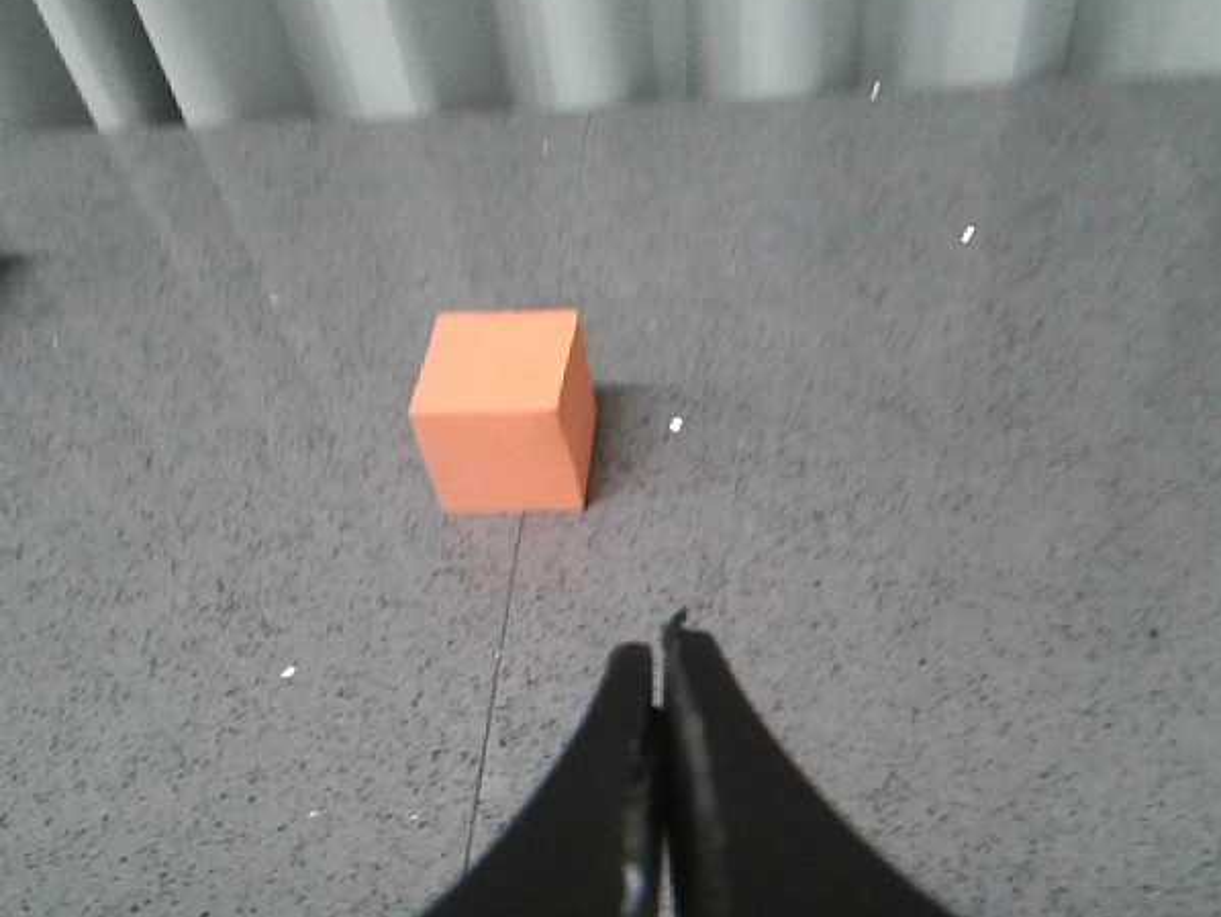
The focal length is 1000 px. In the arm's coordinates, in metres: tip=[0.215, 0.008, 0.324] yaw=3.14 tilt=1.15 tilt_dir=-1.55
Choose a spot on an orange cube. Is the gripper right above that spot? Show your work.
Orange cube: pixel (501, 411)
Going straight down, the gripper lands: below the picture
Gap right in the picture ≈ -0.069 m
Gap up in the picture ≈ 0.219 m
Picture right, in the arm's axes = (cos(yaw), sin(yaw)) = (cos(3.14), sin(3.14)) = (-1.000, 0.002)
Picture up, in the arm's axes = (-sin(yaw), cos(yaw)) = (-0.002, -1.000)
Move = gap right × picture right + gap up × picture up = -0.069 × (-1.000, 0.002) + 0.219 × (-0.002, -1.000) = (0.069, -0.219) m
Target = tip + move = (0.215, 0.008) + (0.069, -0.219) = (0.284, -0.211) m
Distance to move = √(0.069² + (-0.219)²) = 0.230 m
Lined up (within 0.02 m)? 0.230 ≥ 0.02, so no
